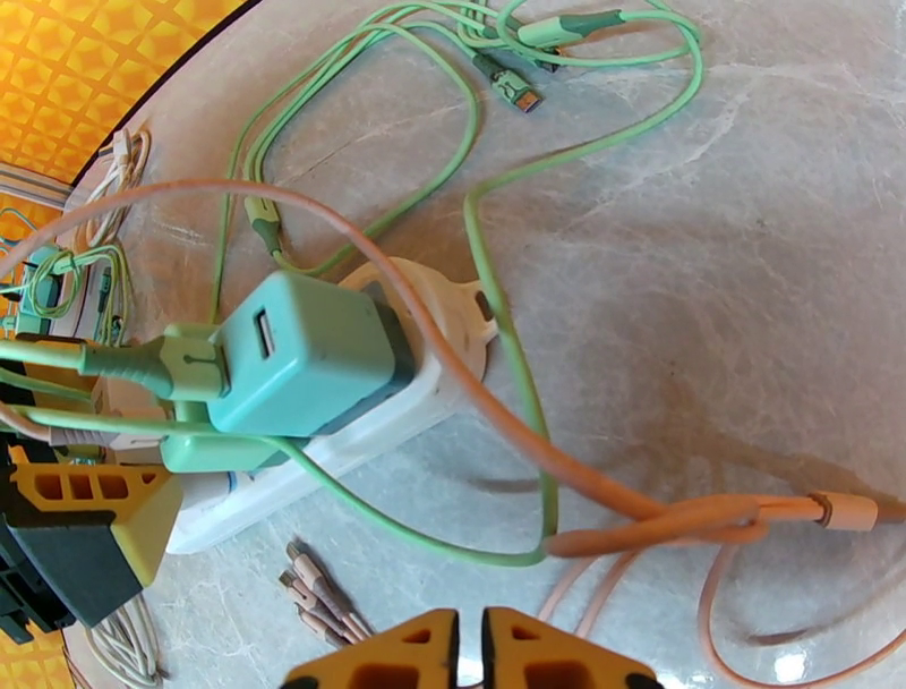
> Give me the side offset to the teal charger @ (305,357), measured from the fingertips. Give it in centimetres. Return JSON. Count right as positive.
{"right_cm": -3.6}
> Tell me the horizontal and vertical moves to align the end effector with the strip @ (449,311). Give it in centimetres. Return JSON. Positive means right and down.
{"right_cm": -0.8, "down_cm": -3.8}
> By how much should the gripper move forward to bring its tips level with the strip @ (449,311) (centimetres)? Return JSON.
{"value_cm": 7.0}
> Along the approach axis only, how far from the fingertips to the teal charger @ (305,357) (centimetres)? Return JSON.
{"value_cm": 2.7}
